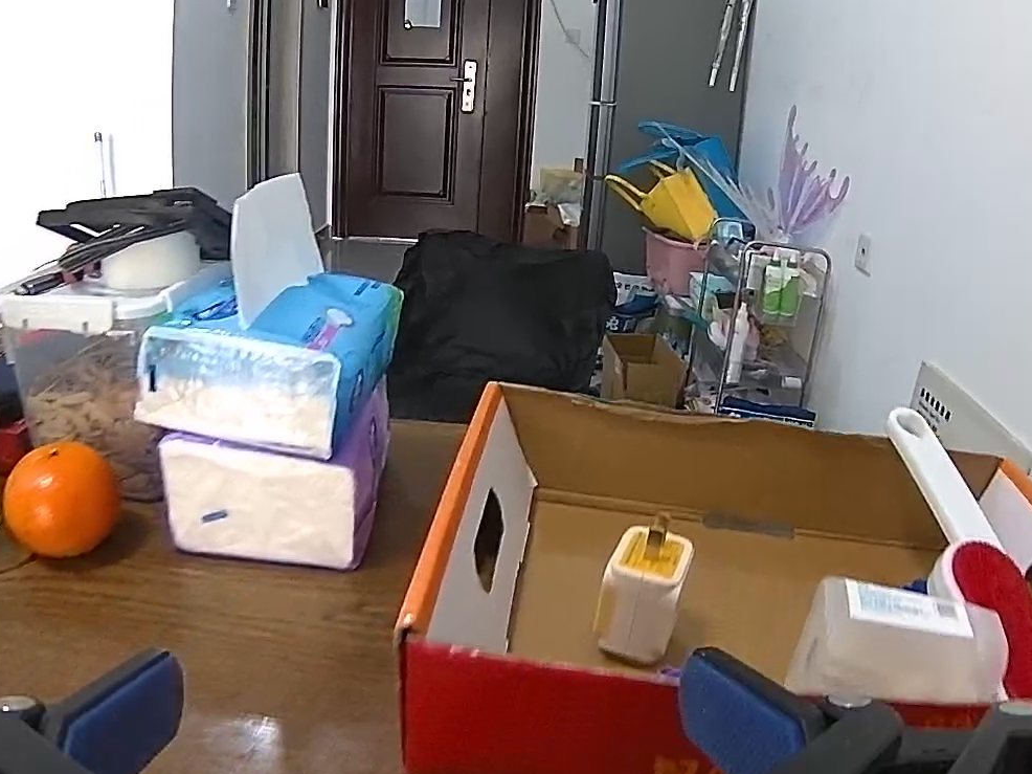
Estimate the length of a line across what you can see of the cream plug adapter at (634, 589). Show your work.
Real size ≈ 3.3 cm
Edges: (601, 580), (679, 601)
Size in pixels = √((679 − 601)² + (601 − 580)²) = 81 px
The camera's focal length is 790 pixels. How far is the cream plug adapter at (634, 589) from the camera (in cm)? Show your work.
Depth = focal length × real size ÷ size in pixels = 790 × 3.3 ÷ 81 = 32.2 cm
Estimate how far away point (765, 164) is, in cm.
228.4
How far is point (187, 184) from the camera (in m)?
2.557
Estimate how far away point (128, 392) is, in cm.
39.8
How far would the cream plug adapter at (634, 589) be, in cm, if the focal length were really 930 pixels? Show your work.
Depth = focal length × real size ÷ size in pixels = 930 × 3.3 ÷ 81 = 37.9 cm
